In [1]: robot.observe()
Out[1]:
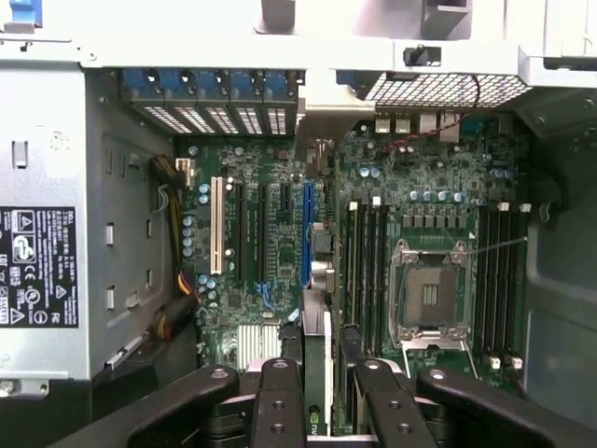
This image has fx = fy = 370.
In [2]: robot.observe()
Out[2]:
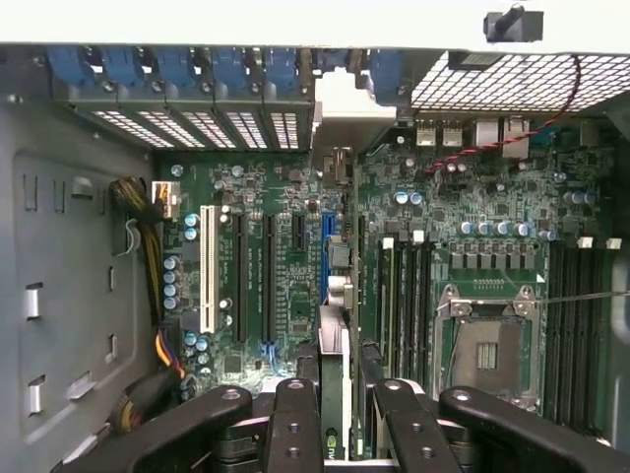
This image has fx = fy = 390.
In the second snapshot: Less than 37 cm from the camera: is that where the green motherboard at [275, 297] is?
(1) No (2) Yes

2

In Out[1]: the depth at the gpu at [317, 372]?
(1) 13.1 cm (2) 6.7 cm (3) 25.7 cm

1

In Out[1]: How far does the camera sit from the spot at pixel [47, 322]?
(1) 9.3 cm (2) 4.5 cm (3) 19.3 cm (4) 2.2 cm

3

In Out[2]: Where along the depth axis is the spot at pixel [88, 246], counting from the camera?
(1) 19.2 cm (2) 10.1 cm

1

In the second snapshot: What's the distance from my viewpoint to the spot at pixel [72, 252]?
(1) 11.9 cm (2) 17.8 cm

2

